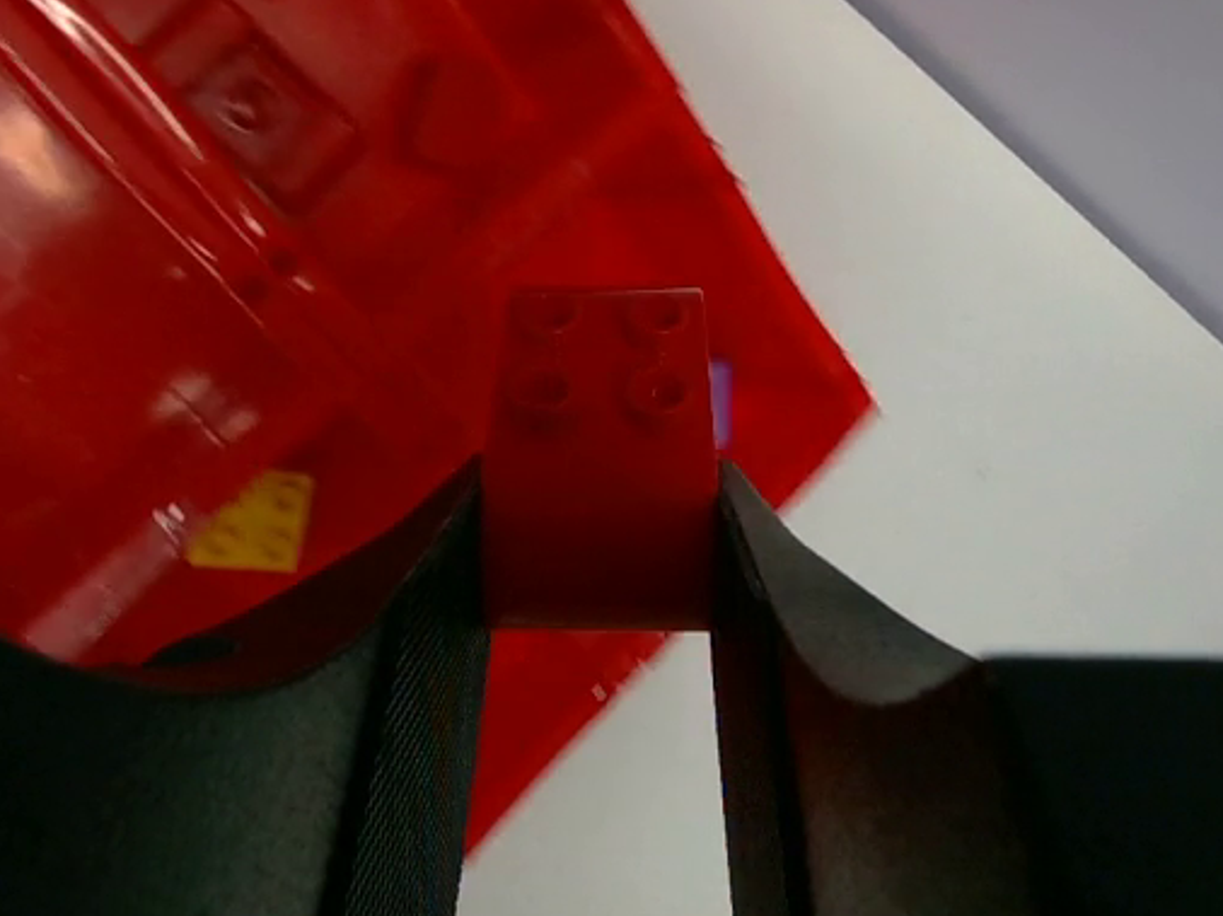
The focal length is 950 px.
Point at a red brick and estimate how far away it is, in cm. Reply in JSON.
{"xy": [605, 455], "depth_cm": 12.9}
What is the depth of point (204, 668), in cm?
6.8
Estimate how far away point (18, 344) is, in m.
0.265
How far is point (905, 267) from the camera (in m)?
0.434
